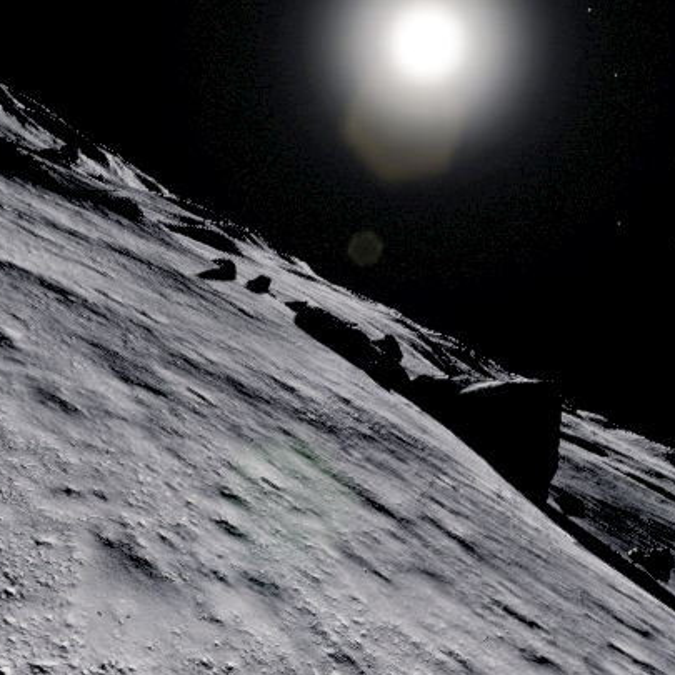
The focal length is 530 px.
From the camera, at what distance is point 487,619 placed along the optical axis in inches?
373

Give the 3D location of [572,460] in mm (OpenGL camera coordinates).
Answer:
(32455, -16881, -74169)

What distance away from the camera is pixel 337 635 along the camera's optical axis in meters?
6.98

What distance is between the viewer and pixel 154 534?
7069mm

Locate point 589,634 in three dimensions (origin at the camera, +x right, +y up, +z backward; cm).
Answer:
(506, -592, -1100)

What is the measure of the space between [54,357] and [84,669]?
7.54 metres

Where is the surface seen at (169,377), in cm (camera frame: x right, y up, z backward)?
(-418, -97, -1344)

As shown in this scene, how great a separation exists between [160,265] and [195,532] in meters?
26.2

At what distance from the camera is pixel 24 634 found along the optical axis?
4.82m

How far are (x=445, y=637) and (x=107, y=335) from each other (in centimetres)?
1070

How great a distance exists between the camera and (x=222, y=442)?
1115cm

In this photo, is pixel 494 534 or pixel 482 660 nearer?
pixel 482 660

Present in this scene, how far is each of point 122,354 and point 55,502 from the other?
7.12 meters

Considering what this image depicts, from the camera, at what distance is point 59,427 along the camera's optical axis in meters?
8.43

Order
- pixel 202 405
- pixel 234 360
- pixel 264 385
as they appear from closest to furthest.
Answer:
1. pixel 202 405
2. pixel 264 385
3. pixel 234 360

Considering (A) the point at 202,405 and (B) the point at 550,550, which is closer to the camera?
(A) the point at 202,405

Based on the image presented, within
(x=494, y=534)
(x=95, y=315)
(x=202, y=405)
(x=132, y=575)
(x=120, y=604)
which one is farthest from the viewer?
(x=95, y=315)

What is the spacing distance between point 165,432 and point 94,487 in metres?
2.85

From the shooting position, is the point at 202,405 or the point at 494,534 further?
the point at 494,534

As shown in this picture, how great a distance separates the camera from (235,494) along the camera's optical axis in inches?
365

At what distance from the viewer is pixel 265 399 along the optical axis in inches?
627

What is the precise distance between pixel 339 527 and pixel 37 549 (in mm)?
5461

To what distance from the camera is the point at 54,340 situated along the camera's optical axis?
38.9 feet
